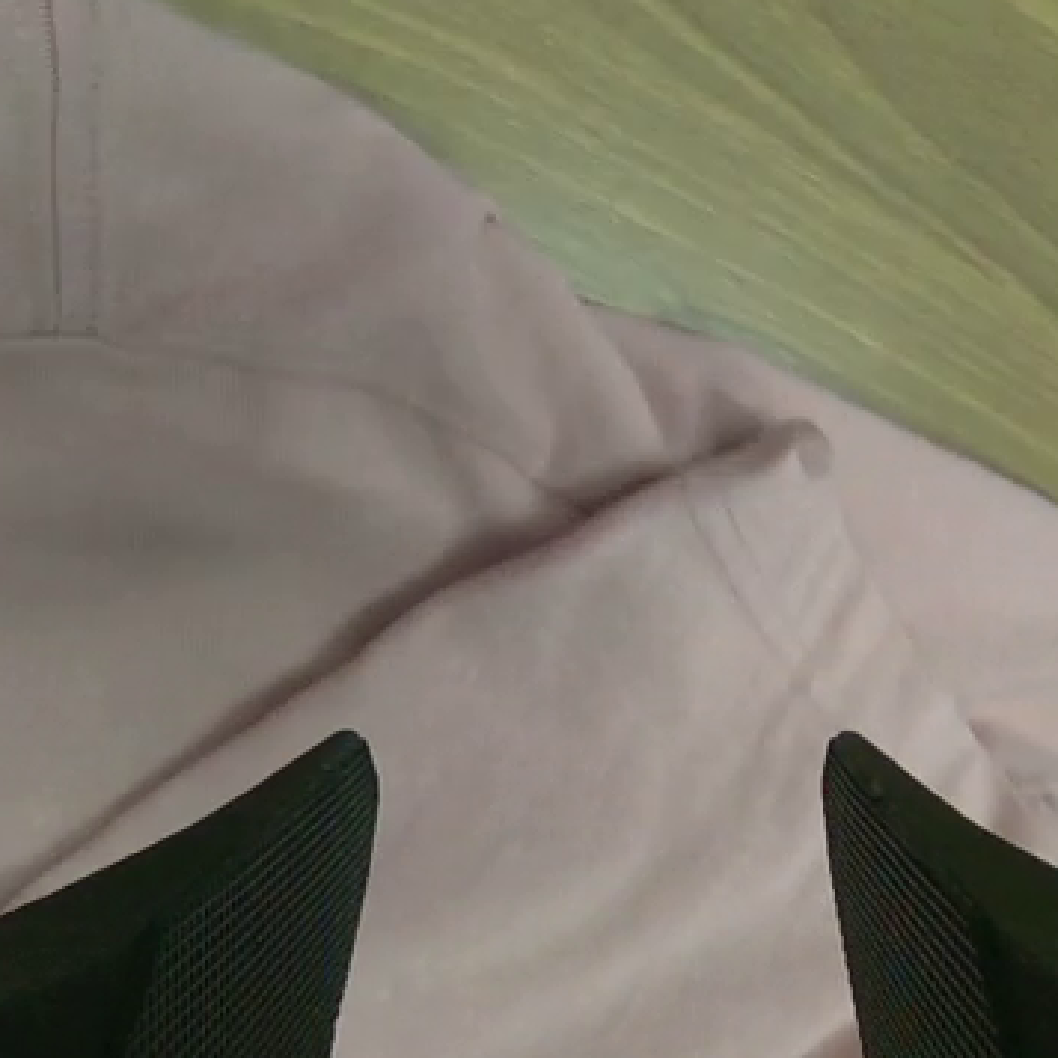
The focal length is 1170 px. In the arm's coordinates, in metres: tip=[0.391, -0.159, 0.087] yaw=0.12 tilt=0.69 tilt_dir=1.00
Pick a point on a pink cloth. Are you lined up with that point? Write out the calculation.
Pink cloth: pixel (147, 438)
Where the gripper would land if it went straight down: (426, 604)
Error right in the picture ≈ -0.041 m
Error up in the picture ≈ 0.034 m
Picture right, in the arm's axes = (cos(yaw), sin(yaw)) = (cos(0.12), sin(0.12)) = (0.993, 0.120)
Picture up, in the arm's axes = (-sin(yaw), cos(yaw)) = (-0.120, 0.993)
Move = error right × picture right + error up × picture up = -0.041 × (0.993, 0.120) + 0.034 × (-0.120, 0.993) = (-0.045, 0.029) m
Goal = tip + move = (0.391, -0.159) + (-0.045, 0.029) = (0.346, -0.130) m
Distance to move = √((-0.045)² + 0.029²) = 0.054 m
Lined up (within 0.02 m)? 0.054 ≥ 0.02, so no
